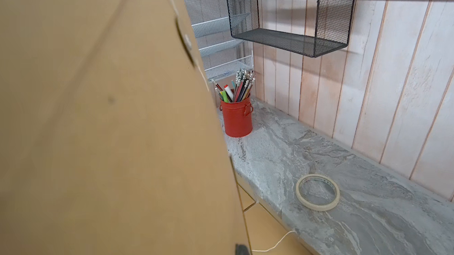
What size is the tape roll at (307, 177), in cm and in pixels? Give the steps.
Actual size ≈ 9.4 cm
Edge pixels: (296, 192), (339, 192)
Apparent size = 339 − 296 = 43 px
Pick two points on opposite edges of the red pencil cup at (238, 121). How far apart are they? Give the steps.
Actual size ≈ 10.7 cm
Edge pixels: (235, 102), (241, 136)
Apparent size = √((241 − 235)² + (136 − 102)²) = 35 px
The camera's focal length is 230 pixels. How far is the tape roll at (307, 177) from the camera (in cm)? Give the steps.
Distance from the camera = focal length × actual size ÷ apparent size = 230 × 9.4 ÷ 43 = 50.3 cm
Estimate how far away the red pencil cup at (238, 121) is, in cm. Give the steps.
Distance from the camera = focal length × actual size ÷ apparent size = 230 × 10.7 ÷ 35 = 70.3 cm
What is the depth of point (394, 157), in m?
0.562
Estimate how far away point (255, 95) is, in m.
0.958
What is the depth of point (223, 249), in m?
0.076
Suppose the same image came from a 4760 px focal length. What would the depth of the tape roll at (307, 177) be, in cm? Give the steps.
Distance from the camera = focal length × actual size ÷ apparent size = 4760 × 9.4 ÷ 43 = 1040.6 cm
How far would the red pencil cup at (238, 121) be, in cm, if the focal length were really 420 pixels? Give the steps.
Distance from the camera = focal length × actual size ÷ apparent size = 420 × 10.7 ÷ 35 = 128.4 cm
